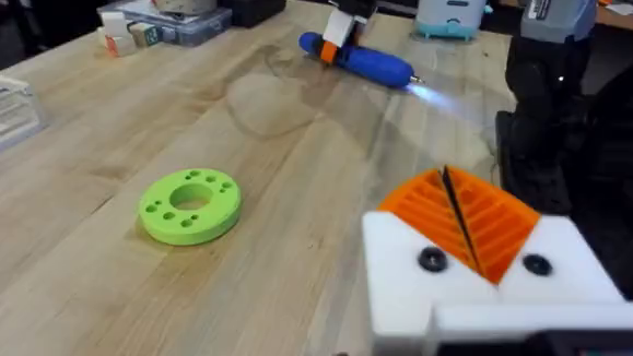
need width of the green disc @ (x=190, y=201)
Answer in centimetres. Number only.

9

Identify the one closer to the camera: the green disc @ (x=190, y=201) or the blue screwdriver @ (x=377, y=66).

green disc

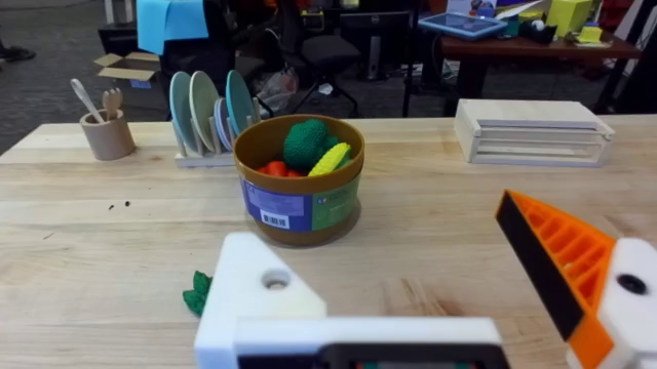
need width of the bucket @ (x=300, y=208)
Answer in centimetres. Number only.

12

Identify the one closer to the camera: the bucket @ (x=300, y=208) or the bare white holder @ (x=208, y=159).

bucket

